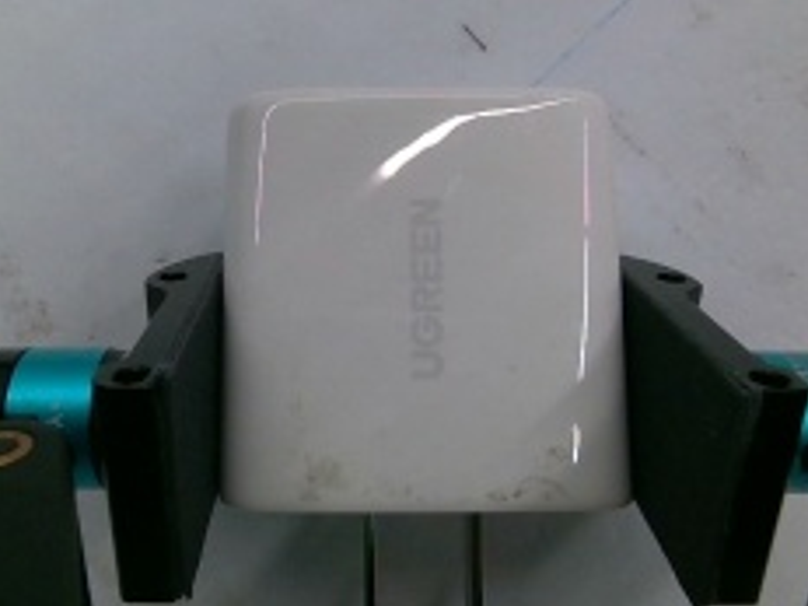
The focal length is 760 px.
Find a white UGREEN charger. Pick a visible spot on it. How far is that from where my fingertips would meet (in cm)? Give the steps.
Where the fingertips would meet: pixel (411, 355), depth ~ 11.4 cm
White UGREEN charger: pixel (424, 355), depth ~ 7.4 cm
Ahead = object depth - fingertip depth = 7.4 - 11.4 = -4.0 cm
Right of the fingertips ~ -0.2 cm
Down from the fingertips ~ -0.3 cm
Distance = sqrt(ahead**2 + right**2 + down**2) = sqrt((-4.0)**2 + (-0.2)**2 + (-0.3)**2) = 4.0 cm
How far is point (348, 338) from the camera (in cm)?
7.5
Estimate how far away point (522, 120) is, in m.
0.078
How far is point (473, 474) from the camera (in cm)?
7.3
